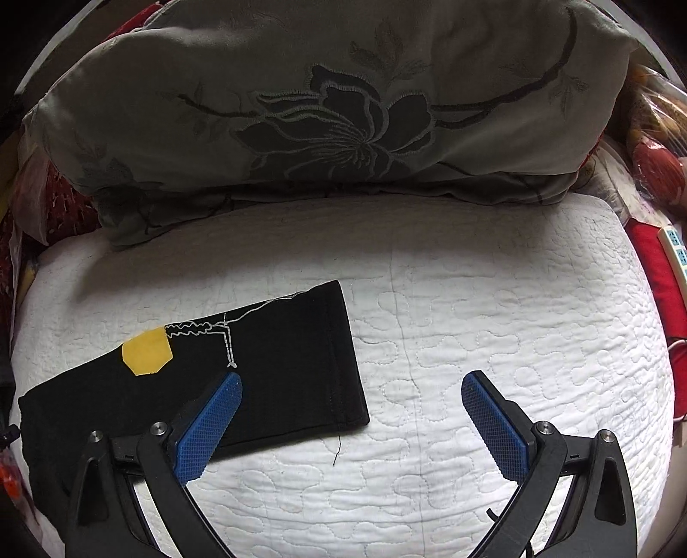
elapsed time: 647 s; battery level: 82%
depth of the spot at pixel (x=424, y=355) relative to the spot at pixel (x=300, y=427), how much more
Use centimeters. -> 2.6cm
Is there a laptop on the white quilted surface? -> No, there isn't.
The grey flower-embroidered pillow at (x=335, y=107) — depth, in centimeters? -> 15.3cm
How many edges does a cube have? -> A cube has 12 edges.
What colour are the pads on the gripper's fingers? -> The pads on the gripper's fingers are blue.
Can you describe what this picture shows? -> A two-fingered gripper is held over a white quilted surface with a folded black cloth item on it, a large grey cushion with a flower design behind, and assorted items around the edges.
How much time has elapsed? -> The elapsed time is 647 seconds.
